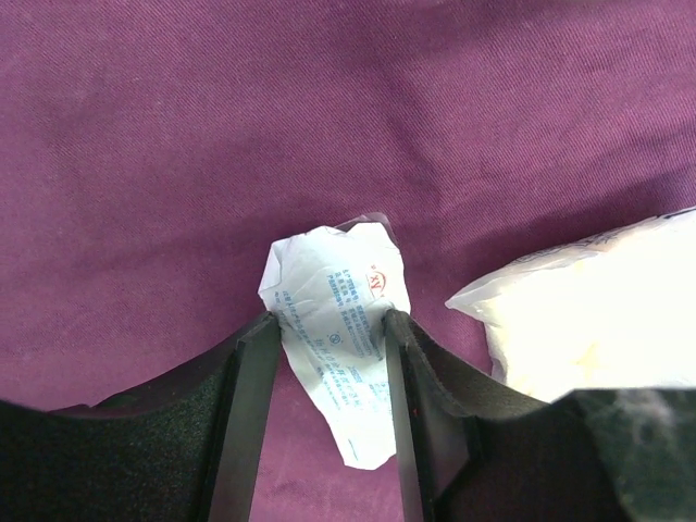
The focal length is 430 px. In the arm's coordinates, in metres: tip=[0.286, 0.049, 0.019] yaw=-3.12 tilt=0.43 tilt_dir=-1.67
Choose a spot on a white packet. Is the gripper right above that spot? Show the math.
White packet: pixel (332, 282)
Spot straight below the gripper: (331, 319)
Error right in the picture ~ 0.000 m
Error up in the picture ~ 0.020 m
Picture right, in the arm's axes = (cos(yaw), sin(yaw)) = (cos(-3.12), sin(-3.12)) = (-1.000, -0.022)
Picture up, in the arm's axes = (-sin(yaw), cos(yaw)) = (0.022, -1.000)
Move = error right * picture right + error up * picture up = 0.000 * (-1.000, -0.022) + 0.020 * (0.022, -1.000) = (0.000, -0.020) m
Target = tip + move = (0.286, 0.049) + (0.000, -0.020) = (0.286, 0.029) m
Length of the move = sqrt(0.000**2 + (-0.020)**2) = 0.02000 m
Lined up (within 0.02 m)? 0.02000 >= 0.02, so no
